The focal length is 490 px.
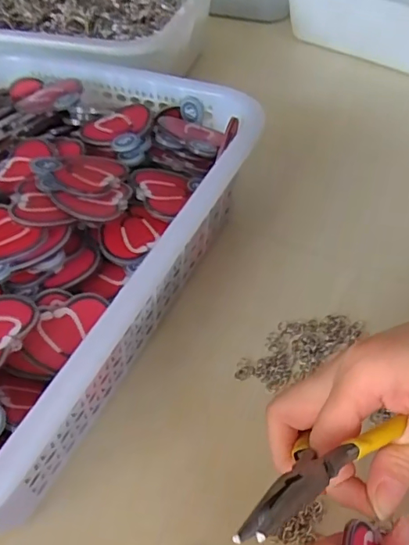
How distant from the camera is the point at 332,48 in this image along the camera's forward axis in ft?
2.010

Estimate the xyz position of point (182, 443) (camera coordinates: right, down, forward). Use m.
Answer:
(-0.013, 0.102, 0.284)

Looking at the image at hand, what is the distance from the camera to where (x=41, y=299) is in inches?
11.64

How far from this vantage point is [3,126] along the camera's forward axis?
1.402 feet

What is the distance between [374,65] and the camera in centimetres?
58.2

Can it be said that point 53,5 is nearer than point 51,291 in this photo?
No

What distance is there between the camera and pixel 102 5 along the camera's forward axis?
58.0 centimetres

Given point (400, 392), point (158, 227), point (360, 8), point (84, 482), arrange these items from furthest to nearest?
1. point (360, 8)
2. point (158, 227)
3. point (84, 482)
4. point (400, 392)

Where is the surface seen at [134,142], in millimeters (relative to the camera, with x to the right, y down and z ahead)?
(-43, -84, 376)

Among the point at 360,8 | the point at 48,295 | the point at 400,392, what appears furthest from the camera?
the point at 360,8

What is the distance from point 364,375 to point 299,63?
0.504 metres

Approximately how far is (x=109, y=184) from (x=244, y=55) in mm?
347

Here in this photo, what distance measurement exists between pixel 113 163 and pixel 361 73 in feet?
1.183

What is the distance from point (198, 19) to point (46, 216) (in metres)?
0.352

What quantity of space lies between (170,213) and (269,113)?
35.0 centimetres

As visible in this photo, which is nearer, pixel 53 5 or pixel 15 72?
pixel 15 72

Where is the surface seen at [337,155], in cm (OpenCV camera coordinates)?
(18.1, -14.9, 67.4)

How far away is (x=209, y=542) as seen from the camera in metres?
0.238

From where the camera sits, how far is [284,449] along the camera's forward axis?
8.24 inches

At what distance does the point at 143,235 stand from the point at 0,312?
93 millimetres

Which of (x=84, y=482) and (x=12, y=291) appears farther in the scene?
(x=12, y=291)

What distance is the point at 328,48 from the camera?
2.021 ft

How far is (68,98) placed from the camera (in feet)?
1.335
